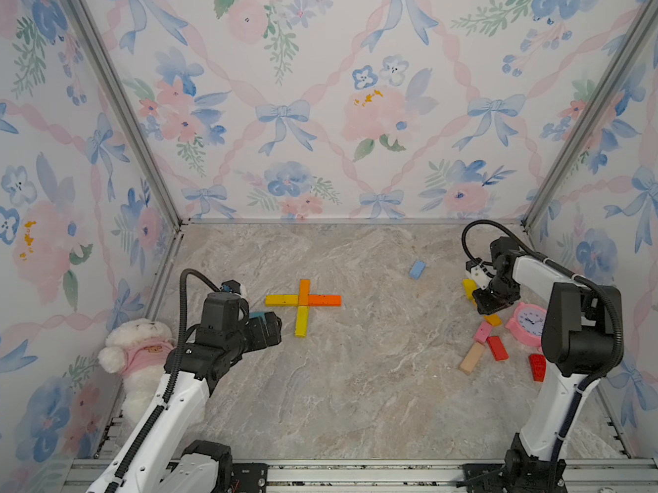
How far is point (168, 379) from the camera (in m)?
0.530
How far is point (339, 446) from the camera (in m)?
0.806
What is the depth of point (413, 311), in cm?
101.9
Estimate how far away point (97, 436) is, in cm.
85.4
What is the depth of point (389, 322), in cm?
99.8
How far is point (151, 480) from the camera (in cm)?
43.5
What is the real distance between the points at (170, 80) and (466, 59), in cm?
71.0
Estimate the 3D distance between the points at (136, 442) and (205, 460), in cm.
21.9
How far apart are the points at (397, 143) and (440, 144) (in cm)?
12.0
